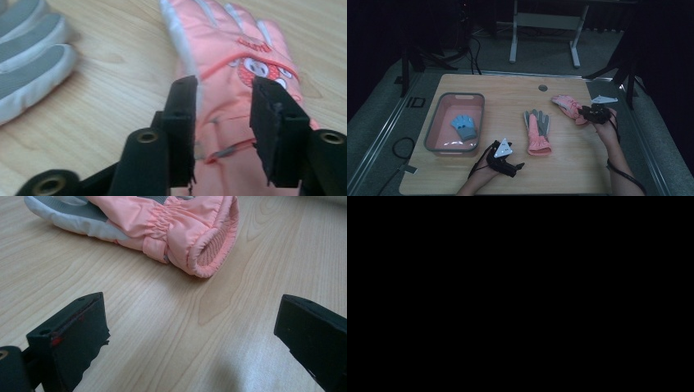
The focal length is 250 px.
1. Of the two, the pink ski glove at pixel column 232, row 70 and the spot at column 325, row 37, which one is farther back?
the spot at column 325, row 37
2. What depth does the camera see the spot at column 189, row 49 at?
approx. 0.164 metres
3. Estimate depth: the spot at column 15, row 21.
approx. 0.213 metres
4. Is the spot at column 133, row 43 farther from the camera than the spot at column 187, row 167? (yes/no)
yes
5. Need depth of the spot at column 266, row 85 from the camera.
approx. 0.095 metres
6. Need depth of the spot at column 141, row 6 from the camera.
approx. 0.260 metres
